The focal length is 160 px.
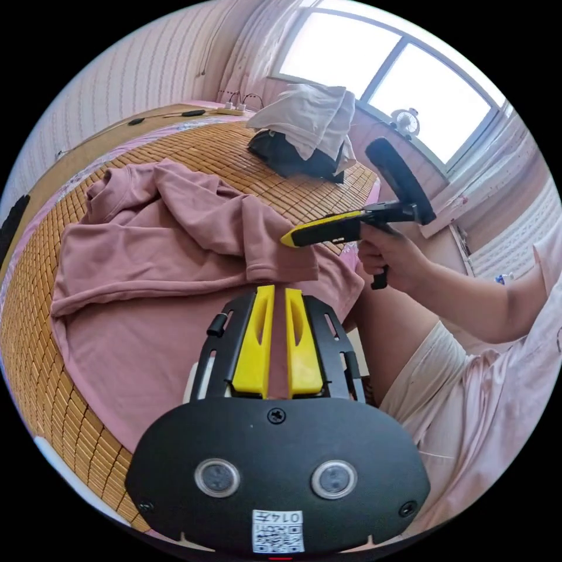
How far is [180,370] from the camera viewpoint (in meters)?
0.188

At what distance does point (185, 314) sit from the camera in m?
0.221

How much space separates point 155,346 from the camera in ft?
0.613

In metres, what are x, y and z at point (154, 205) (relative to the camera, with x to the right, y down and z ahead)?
(-0.271, -0.172, 0.260)

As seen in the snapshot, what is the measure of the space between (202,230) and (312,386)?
0.879 feet

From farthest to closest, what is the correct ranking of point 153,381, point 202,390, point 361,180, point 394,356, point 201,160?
point 361,180 → point 201,160 → point 394,356 → point 153,381 → point 202,390

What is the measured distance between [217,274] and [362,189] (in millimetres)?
770

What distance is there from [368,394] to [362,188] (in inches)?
32.57

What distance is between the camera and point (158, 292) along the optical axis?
20.4 cm

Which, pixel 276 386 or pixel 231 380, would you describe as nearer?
pixel 231 380

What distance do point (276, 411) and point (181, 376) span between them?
21.0cm

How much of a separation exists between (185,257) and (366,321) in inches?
15.51

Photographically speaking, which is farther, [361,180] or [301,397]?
[361,180]

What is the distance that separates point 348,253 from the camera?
408 mm

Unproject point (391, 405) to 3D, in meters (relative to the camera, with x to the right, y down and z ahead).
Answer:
(0.220, 0.241, 0.241)

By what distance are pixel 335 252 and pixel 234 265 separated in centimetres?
24.0

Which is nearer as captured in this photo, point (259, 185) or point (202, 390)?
point (202, 390)

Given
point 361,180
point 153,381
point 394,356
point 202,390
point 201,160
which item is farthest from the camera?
point 361,180

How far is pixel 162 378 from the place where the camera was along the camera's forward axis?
6.81 inches

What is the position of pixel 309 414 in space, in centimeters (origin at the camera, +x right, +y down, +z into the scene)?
(0.9, 4.3, 4.6)

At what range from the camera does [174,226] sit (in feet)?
0.877

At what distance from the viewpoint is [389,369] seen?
0.886ft

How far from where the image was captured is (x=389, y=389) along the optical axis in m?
0.254
